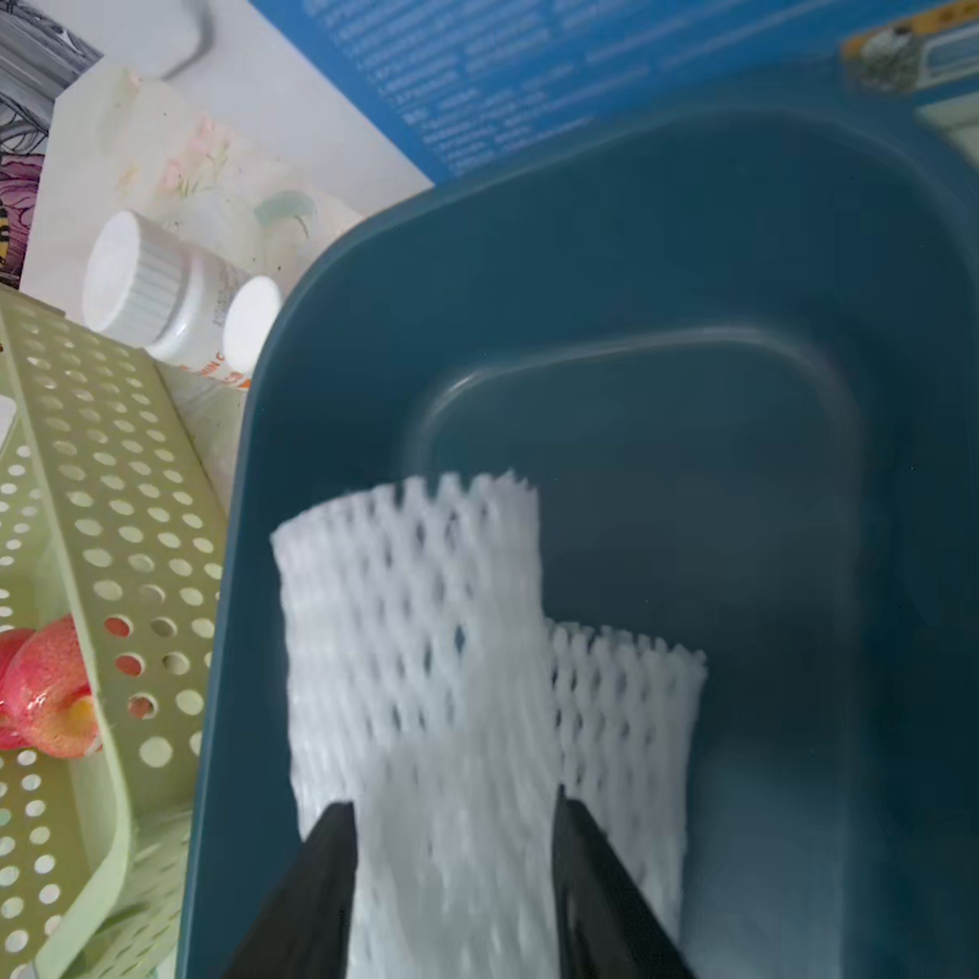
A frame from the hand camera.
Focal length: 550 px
Q1. If you read the photo like a line of English text, does the green basket located at (30, 848) come before or after the middle?
A1. Before

Q2. If air were blown at the dark blue plastic tub located at (710, 317) from the outside inward toward the photo's middle, which way would the dark blue plastic tub located at (710, 317) be pushed, left or right?
A2. Left

